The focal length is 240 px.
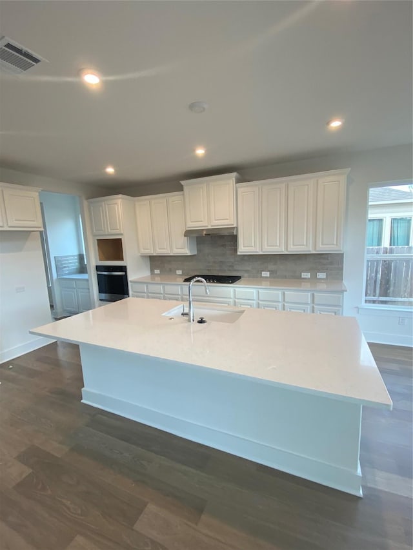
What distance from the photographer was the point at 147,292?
4516 mm

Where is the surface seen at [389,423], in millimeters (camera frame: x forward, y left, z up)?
(2100, -1573, -1276)

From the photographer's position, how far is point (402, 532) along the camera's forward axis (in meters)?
1.32

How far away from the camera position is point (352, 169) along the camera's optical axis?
349 centimetres

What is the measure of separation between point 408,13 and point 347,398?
1.91 m

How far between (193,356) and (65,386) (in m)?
2.16

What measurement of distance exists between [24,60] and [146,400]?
8.27ft

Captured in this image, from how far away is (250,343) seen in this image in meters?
1.62

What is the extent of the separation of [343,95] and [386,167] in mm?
1963

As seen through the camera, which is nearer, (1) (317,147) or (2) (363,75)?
(2) (363,75)

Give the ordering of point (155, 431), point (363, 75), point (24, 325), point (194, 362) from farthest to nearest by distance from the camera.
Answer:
point (24, 325)
point (155, 431)
point (363, 75)
point (194, 362)

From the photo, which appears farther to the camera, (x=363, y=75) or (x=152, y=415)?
(x=152, y=415)

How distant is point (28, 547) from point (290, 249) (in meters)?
3.73

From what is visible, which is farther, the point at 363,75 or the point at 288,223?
the point at 288,223

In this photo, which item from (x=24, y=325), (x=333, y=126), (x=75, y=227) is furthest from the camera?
(x=75, y=227)

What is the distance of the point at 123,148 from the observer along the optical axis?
2898 millimetres

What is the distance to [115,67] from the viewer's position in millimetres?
1520

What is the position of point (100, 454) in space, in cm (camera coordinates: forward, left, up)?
(187, 81, -138)

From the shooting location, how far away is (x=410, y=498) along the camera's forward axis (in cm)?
149

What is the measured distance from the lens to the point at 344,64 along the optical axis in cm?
158

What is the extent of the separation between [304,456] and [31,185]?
4.73m

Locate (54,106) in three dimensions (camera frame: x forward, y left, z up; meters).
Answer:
(1.93, 1.20, 1.33)

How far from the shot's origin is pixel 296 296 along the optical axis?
3.43 meters
